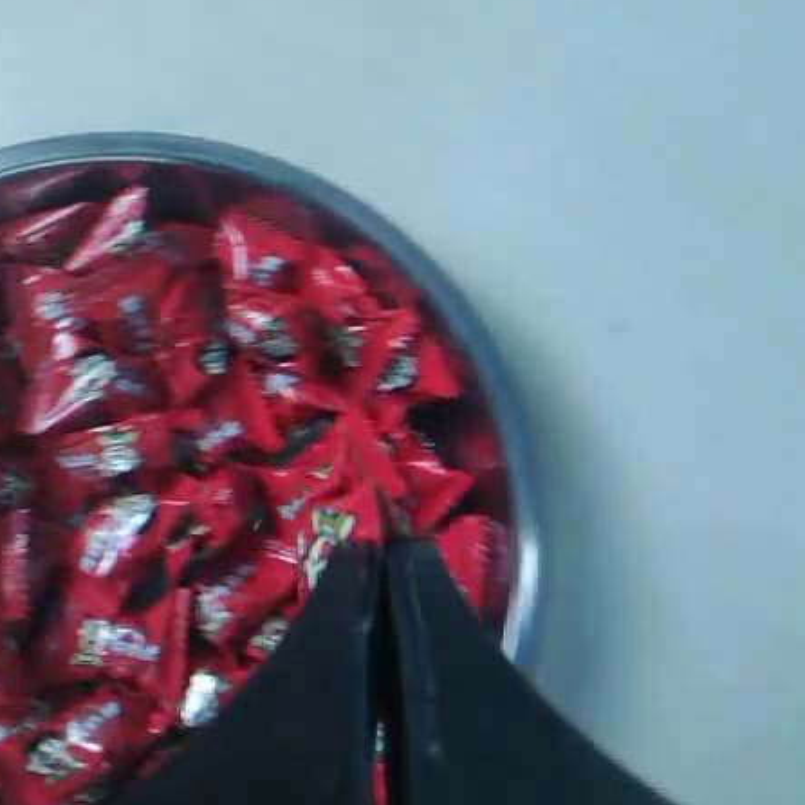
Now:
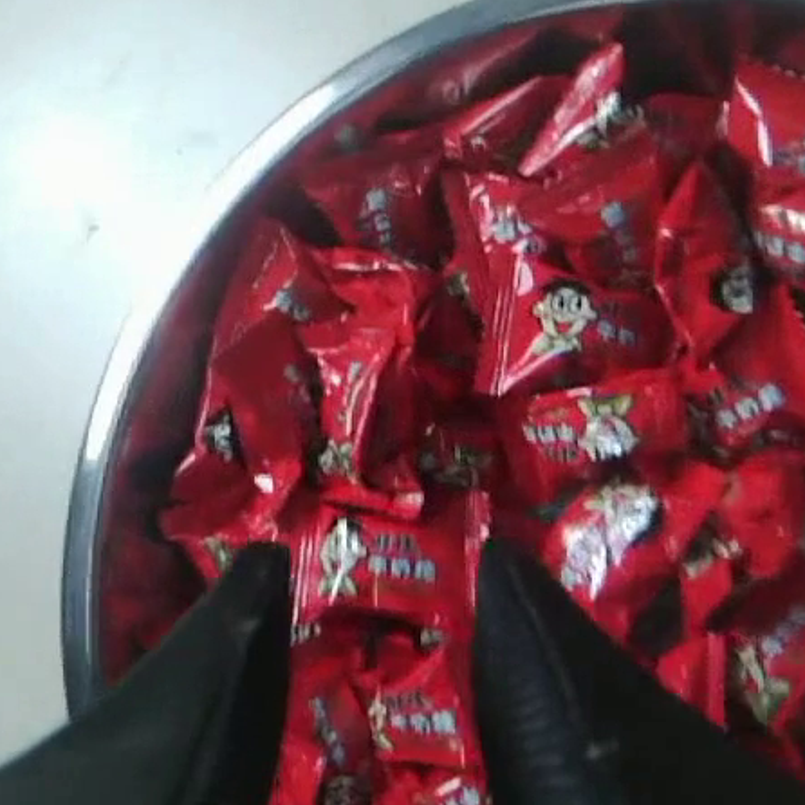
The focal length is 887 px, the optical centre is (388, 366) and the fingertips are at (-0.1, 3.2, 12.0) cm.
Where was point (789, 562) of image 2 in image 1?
[237, 536]
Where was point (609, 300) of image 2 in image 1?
[127, 363]
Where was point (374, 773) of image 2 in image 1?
out of view
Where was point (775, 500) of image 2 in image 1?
[231, 497]
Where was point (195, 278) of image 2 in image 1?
out of view
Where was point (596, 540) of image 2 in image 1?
[109, 535]
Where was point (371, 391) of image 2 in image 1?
out of view
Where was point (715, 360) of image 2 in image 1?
[198, 405]
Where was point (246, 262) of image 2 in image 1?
out of view
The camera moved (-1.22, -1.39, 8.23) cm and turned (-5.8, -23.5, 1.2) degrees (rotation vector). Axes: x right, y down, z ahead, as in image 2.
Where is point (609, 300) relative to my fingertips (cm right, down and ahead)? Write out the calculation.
In image 1: (127, 363)
Lens distortion: small
Corrected for the turn = (127, 363) rotated by (5.8, 23.5, -1.2) degrees = (497, 275)
Shift in x = 497 - 609 = -112 px
Pixels from centre = 497 - 388 = 109 px
Depth = (focal length * move right - pixels from centre * move ahead) / shift = (887 * (-1.22) - 109 * 8.23) / (-112) = (-1082.14 - 897.07) / (-112) = -1979.21 / (-112) = 17.7 cm
Right of the camera = (x - centre x) * depth / focal length = (609 - 388) * 17.7 / 887 = 4.4 cm
Down from the camera = (y - centre y) * depth / focal length = (300 - 366) * 17.7 / 887 = -1.3 cm
From the fingertips = (right, down, depth) - fingertips = (4.4, -1.3, 17.7) - (-0.1, 3.2, 12.0) = (4.5, -4.5, 5.7) cm
Would the fingertips close on that exact spot? no
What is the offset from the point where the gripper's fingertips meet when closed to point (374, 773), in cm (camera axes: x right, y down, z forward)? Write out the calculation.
In image 1: out of view, so can't triangulate
Estimated depth ~ 18.6 cm
Right of the camera = (x - centre x) * depth / focal length = (374 - 388) * 18.6 / 887 = -0.3 cm
Down from the camera = (y - centre y) * depth / focal length = (773 - 366) * 18.6 / 887 = 8.5 cm
From the fingertips = (right, down, depth) - fingertips = (-0.3, 8.5, 18.6) - (-0.1, 3.2, 12.0) = (-0.2, 5.3, 6.6) cm
Would the fingertips close on that exact spot? no
